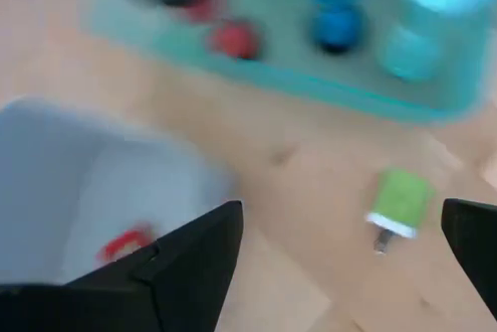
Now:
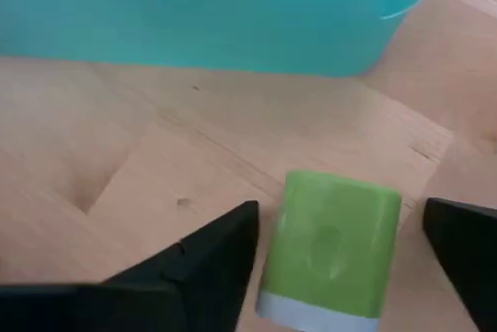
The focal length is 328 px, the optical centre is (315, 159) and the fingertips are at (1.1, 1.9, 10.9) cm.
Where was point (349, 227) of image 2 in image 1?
[409, 196]
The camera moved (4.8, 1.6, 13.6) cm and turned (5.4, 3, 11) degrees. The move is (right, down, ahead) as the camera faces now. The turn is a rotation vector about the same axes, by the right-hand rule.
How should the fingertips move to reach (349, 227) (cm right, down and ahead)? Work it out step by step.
Same point in image 1: (409, 196)
Lens distortion: small
With the camera's turn undone = (409, 196) rotated by (-5.4, -3, -11) degrees = (400, 210)
Disparity in x = 400 - 349 = 51 px
Pixels from centre = 400 - 315 = 85 px
Depth = (focal length * move right - pixels from centre * move ahead) / disparity = (328 * 4.8 - 85 * 13.6) / 51 = (1574.4 - 1156) / 51 = 418.4 / 51 = 8.2 cm
Right of the camera = (x - centre x) * depth / focal length = (349 - 315) * 8.2 / 328 = 0.8 cm
Down from the camera = (y - centre y) * depth / focal length = (227 - 159) * 8.2 / 328 = 1.7 cm
From the fingertips = (right, down, depth) - fingertips = (0.8, 1.7, 8.2) - (1.1, 1.9, 10.9) = (-0.3, -0.2, -2.7) cm
Is that point where the fingertips would close? maybe
